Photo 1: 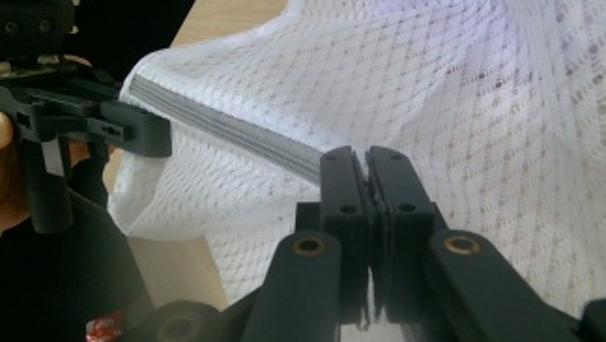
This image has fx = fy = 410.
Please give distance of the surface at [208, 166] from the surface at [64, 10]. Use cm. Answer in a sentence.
The distance from the surface at [208, 166] to the surface at [64, 10] is 14.1 cm.

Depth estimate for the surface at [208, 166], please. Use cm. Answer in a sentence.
The distance from the camera to the surface at [208, 166] is 18.5 cm.

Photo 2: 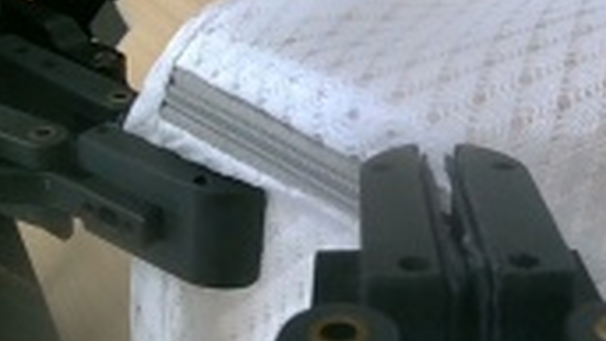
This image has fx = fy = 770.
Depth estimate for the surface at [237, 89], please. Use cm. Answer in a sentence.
The distance between the lens and the surface at [237, 89] is 13.2 cm.

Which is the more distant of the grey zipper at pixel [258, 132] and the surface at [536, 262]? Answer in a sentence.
Out of the grey zipper at pixel [258, 132] and the surface at [536, 262], the one further from the camera is the grey zipper at pixel [258, 132].

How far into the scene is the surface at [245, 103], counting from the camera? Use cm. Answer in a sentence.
The depth of the surface at [245, 103] is 13.2 cm.

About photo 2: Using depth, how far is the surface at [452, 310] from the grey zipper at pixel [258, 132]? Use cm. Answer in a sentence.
The real-world distance between the surface at [452, 310] and the grey zipper at pixel [258, 132] is approximately 6.1 cm.

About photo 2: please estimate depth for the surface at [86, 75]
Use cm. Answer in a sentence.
The surface at [86, 75] has a depth from the camera of 16.4 cm.

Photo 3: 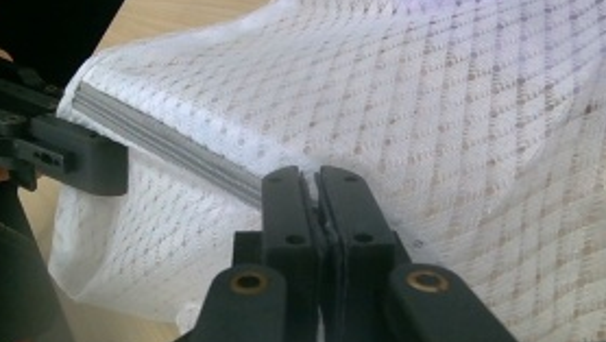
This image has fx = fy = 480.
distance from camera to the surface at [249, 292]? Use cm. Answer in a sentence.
Looking through the camera, the surface at [249, 292] is about 6.7 cm away.

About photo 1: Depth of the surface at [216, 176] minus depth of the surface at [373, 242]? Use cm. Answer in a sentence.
The range offset of the surface at [216, 176] beyond the surface at [373, 242] is 10.1 cm.

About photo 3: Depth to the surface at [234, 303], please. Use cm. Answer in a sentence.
The camera depth at the surface at [234, 303] is 6.4 cm.

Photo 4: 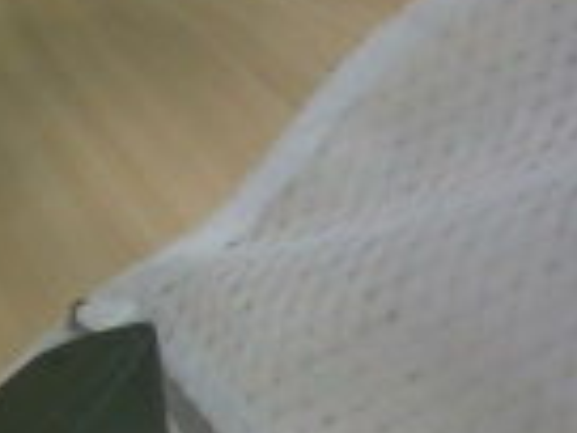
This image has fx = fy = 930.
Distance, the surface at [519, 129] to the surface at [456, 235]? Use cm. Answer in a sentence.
Taking depth into account, the surface at [519, 129] and the surface at [456, 235] are 3.4 cm apart.

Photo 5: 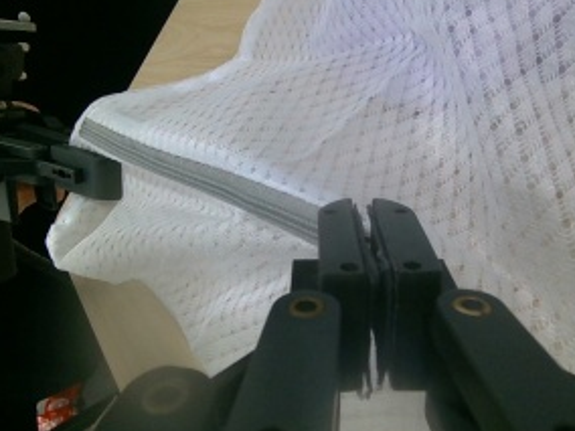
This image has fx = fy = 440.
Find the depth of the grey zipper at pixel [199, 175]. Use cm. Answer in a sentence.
The depth of the grey zipper at pixel [199, 175] is 17.7 cm.

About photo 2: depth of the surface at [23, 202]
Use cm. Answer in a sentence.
Measured from the camera, the surface at [23, 202] is 13.9 cm away.

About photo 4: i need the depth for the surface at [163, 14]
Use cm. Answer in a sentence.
The z-distance from the camera to the surface at [163, 14] is 32.8 cm.

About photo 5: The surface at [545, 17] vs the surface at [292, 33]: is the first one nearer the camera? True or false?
True.

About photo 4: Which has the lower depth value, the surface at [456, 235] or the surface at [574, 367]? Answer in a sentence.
Out of the surface at [456, 235] and the surface at [574, 367], closest to the camera is the surface at [574, 367].

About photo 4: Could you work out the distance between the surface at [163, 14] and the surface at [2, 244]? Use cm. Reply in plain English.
Straight-line distance, the surface at [163, 14] to the surface at [2, 244]: 9.8 cm.

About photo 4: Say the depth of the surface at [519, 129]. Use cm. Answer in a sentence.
The image puts the surface at [519, 129] at a depth of 21.2 cm.

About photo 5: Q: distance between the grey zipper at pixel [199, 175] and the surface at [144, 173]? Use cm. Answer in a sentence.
The estimated distance from the surface at [144, 173] to the grey zipper at pixel [199, 175] is 4.6 cm.

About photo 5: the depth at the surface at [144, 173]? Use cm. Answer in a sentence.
From where the picture was taken, the surface at [144, 173] is about 21.0 cm away.

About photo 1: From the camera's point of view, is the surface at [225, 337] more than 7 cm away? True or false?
False.

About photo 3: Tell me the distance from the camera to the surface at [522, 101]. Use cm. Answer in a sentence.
The estimated depth of the surface at [522, 101] from the camera is 13.6 cm.

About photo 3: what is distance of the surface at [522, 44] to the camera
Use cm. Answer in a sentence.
The camera is separated from the surface at [522, 44] by 14.4 cm.

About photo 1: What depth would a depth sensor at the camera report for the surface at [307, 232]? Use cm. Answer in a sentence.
The depth of the surface at [307, 232] is 7.4 cm.

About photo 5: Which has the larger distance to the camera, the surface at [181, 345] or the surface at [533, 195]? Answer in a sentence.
Comparing how far the surface at [181, 345] and the surface at [533, 195] are from the camera, the farther is the surface at [181, 345].

